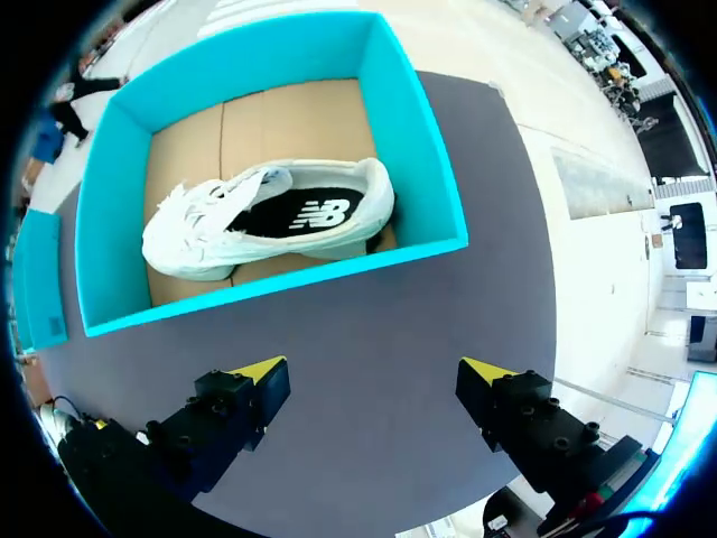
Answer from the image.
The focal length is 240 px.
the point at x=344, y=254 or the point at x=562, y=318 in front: the point at x=344, y=254
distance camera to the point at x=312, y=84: 10.1 inches
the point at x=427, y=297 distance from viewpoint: 11.8 inches
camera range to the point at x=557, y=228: 52.3 inches
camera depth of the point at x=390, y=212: 7.3 inches
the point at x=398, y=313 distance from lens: 11.5 inches
